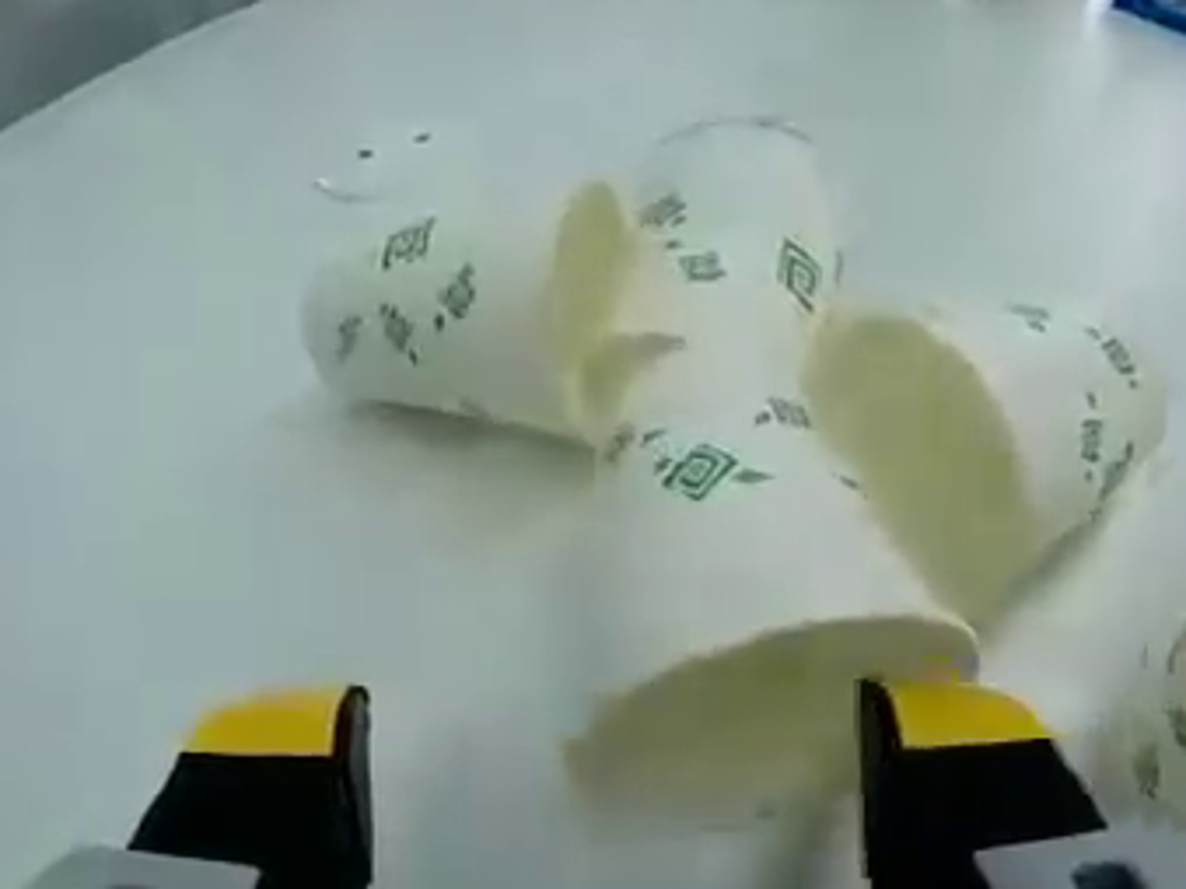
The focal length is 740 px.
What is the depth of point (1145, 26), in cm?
52.3
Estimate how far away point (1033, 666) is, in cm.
14.7
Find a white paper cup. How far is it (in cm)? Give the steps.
Position in the image: (467, 309)
Edges: (447, 409), (479, 205)
Apparent span = sqrt((479 - 447)**2 + (409 - 205)**2) = 206 px
Physical span ~ 5.4 cm
Depth = focal length * physical span / apparent span = 740 * 5.4 / 206 = 19.4 cm
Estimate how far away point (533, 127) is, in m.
0.38
